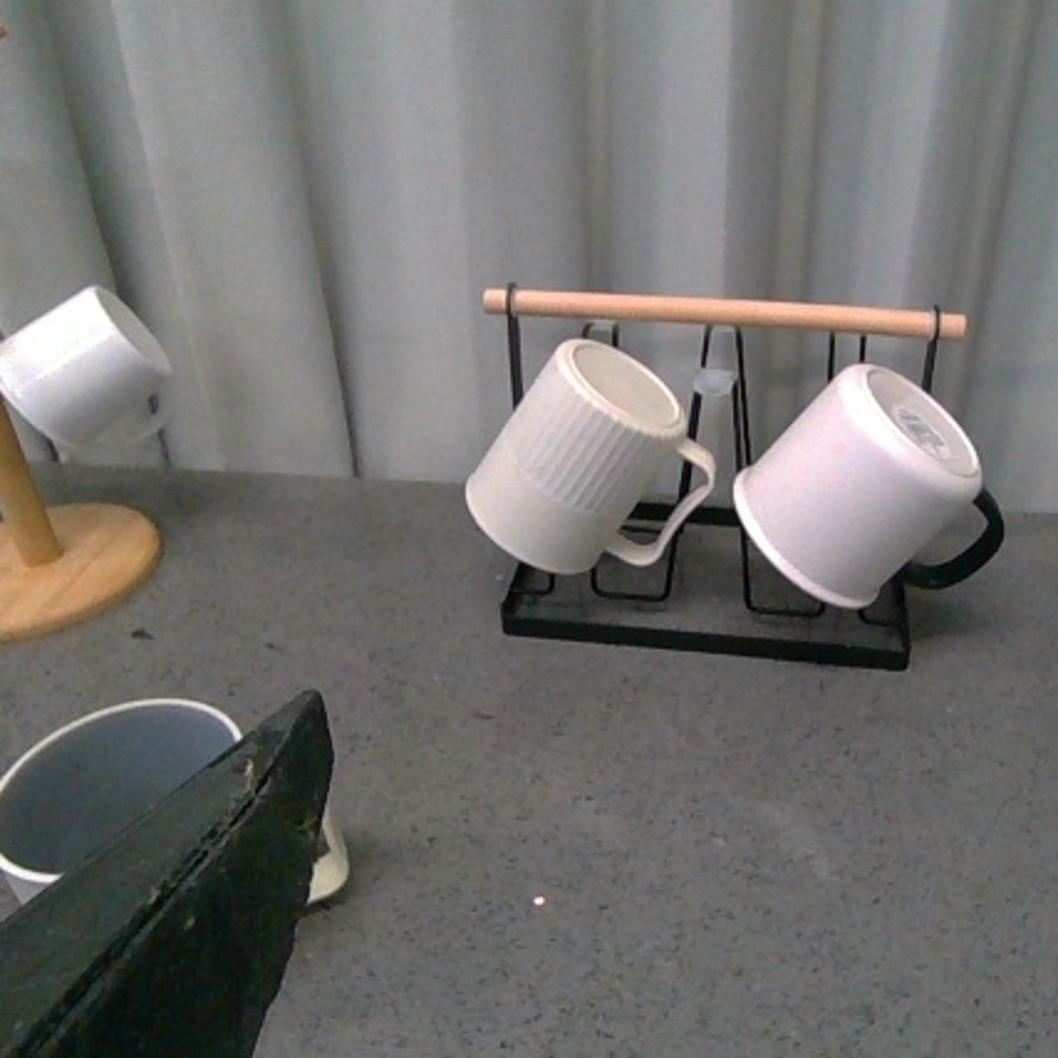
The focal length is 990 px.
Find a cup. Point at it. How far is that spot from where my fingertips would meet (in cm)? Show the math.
Where the fingertips would meet: pixel (713, 716), depth: about 10.0 cm
Cup: pixel (593, 432), depth: about 47.0 cm
Forward = object depth - fingertip depth = 47.0 - 10.0 = 37.0 cm
Right of the fingertips: about -2.8 cm
Down from the fingertips: about -5.2 cm
Total distance = sqrt(forward^2 + right^2 + down^2) = sqrt(37.0^2 + (-2.8)^2 + (-5.2)^2) = 37.5 cm
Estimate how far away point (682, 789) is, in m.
0.46
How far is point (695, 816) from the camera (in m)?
0.45
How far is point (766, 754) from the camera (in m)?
0.48
